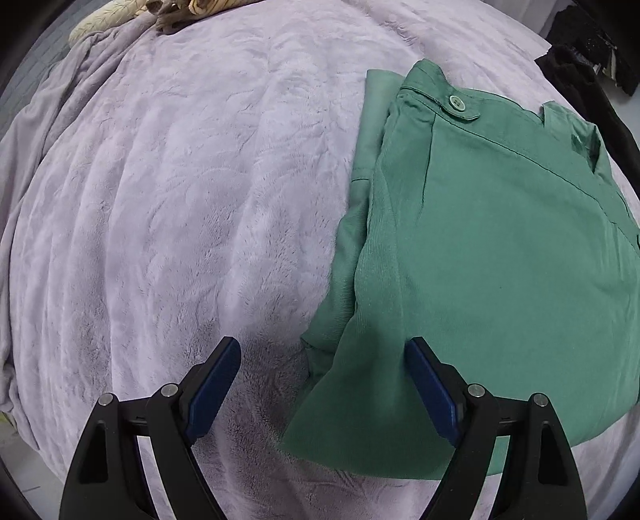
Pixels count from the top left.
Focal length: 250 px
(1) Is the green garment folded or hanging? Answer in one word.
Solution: Folded
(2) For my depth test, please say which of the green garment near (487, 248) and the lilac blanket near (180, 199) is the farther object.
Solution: the lilac blanket
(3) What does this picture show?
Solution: Two dark gripper jaws with blue pads reach over a pale lilac blanket on which a folded green garment lies, with other fabric items near the edges.
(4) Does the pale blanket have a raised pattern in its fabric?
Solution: Yes, its plush surface has an embossed pattern.
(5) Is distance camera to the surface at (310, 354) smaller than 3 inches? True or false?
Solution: false
